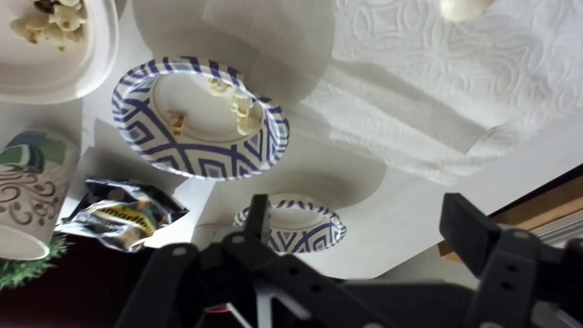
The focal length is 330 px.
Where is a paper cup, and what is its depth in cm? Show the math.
Location: (39, 156)
Edge pixels: (39, 129), (39, 258)
Size in pixels = 258 − 129 = 129 px
Physical size ≈ 13.3 cm
Distance from the camera = focal length × physical size / size in pixels = 330 × 13.3 / 129 = 34.0 cm
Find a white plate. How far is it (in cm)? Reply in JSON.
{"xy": [47, 76], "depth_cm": 28.4}
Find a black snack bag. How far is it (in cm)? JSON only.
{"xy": [126, 208], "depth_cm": 44.3}
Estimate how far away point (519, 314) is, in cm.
7.3
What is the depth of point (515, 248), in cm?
10.8
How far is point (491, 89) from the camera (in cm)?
28.4
